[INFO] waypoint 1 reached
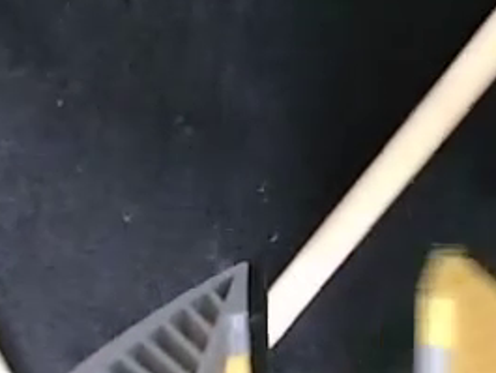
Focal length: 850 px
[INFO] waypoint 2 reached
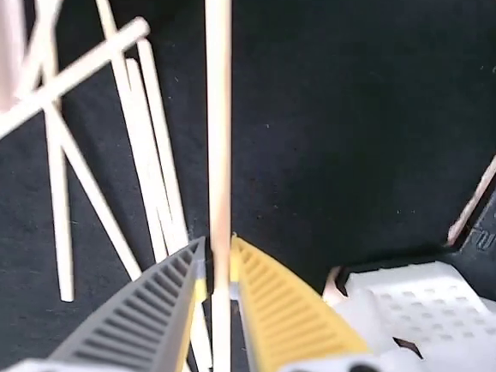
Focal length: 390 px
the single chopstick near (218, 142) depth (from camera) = 0.126 m
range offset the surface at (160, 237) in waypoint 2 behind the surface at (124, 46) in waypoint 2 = 0.035 m
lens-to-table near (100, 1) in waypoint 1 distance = 0.121 m
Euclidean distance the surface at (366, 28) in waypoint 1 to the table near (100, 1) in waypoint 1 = 0.038 m
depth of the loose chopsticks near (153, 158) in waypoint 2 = 0.212 m
